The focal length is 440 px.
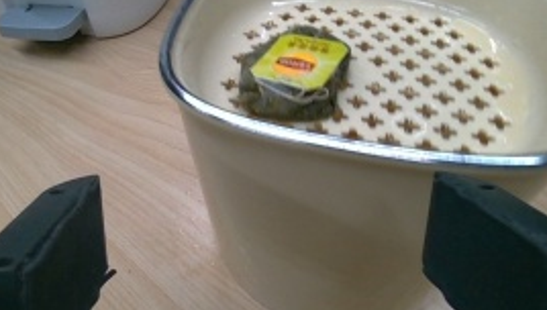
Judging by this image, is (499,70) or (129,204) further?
(129,204)

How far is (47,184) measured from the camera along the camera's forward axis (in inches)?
10.51

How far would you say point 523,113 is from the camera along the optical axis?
16.3cm

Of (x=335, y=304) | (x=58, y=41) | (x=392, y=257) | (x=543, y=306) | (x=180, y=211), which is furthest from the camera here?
(x=58, y=41)

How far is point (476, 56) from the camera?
18.4 centimetres

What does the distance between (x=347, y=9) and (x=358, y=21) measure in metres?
0.012

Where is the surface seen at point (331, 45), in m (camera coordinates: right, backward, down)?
(0.022, -0.176, -0.042)

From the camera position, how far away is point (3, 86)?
0.332 metres

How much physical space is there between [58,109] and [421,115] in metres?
0.263

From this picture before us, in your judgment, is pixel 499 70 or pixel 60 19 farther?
pixel 60 19

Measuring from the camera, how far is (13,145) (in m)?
0.289

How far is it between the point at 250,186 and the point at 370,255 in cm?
5.1

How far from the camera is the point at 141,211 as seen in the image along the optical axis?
25.7cm

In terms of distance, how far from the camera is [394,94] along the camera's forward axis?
0.168 metres

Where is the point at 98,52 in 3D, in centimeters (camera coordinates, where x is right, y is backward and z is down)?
(-14.9, -36.5, -8.8)

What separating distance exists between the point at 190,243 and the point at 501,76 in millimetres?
167

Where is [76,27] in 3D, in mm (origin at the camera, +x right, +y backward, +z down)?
(-160, -348, -104)

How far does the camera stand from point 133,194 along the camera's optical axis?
10.44 inches

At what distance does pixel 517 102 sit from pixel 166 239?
0.587 feet

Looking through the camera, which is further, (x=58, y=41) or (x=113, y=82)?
(x=58, y=41)

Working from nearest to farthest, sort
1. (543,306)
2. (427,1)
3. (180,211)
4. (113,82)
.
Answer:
(543,306) → (427,1) → (180,211) → (113,82)

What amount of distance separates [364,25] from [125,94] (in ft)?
0.647

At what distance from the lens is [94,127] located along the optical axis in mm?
303
